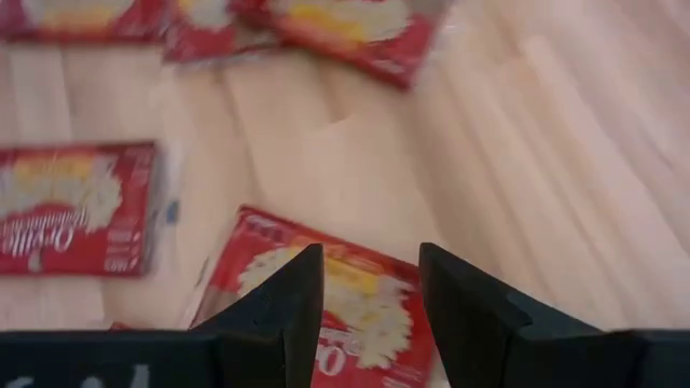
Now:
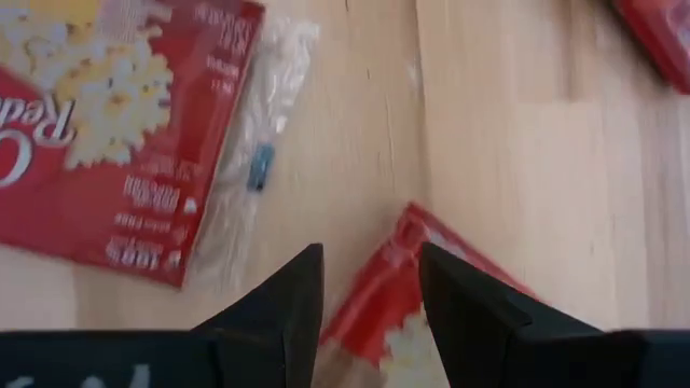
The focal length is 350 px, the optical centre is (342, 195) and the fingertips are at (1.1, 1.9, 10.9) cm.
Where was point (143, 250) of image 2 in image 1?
[120, 262]
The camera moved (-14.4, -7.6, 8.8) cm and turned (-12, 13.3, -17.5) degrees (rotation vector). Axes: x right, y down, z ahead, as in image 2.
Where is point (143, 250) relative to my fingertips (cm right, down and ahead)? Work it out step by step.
Match in image 1: (120, 262)
Lens distortion: small
Corrected for the turn = (120, 262) rotated by (12, -13.3, 17.5) degrees = (-17, 96)
Shift in x = -17 - 143 = -160 px
Pixels from centre = -17 - 342 = -359 px
Depth = (focal length · move right - pixels from centre · move ahead) / shift = (350 · (-14.4) - (-359) · 8.8) / (-160) = (-5040 - (-3159.2)) / (-160) = -1880.8 / (-160) = 11.8 cm
Right of the camera = (x - centre x) · depth / focal length = (143 - 342) · 11.8 / 350 = -6.7 cm
Down from the camera = (y - centre y) · depth / focal length = (250 - 195) · 11.8 / 350 = 1.9 cm
Offset = (right, down, depth) - fingertips = (-6.7, 1.9, 11.8) - (1.1, 1.9, 10.9) = (-7.8, 0.0, 0.9) cm
Is that point where the fingertips would close? no
